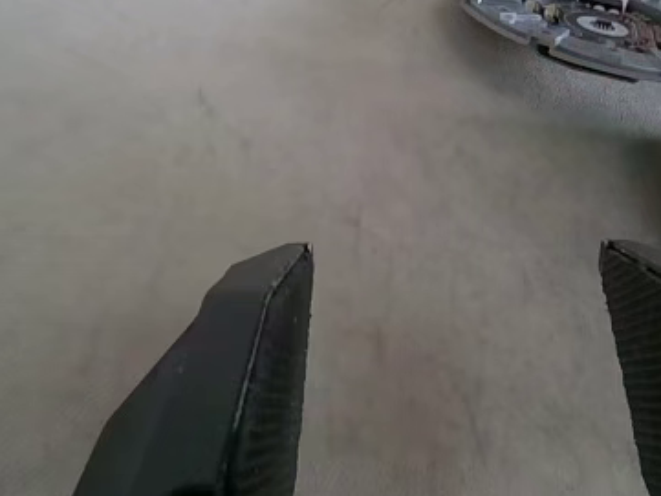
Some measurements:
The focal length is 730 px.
How far away from the viewer does pixel 379,323 sit? Answer: 130 mm
Check if pixel 277,216 is closer to camera than pixel 330,420. Answer: nope
200 mm — is pixel 350,343 closer than that to the camera? Answer: yep
Can you tell me whether pixel 464,238 or pixel 628,32 is closer to the camera? Answer: pixel 464,238
How far is pixel 211,152 from me, looking through this camera? Answer: 151 mm
Report the point-to-point distance between pixel 628,32 and pixel 464,238. Answer: 82 mm
Pixel 330,420 is how far from pixel 350,343? Answer: 15 mm
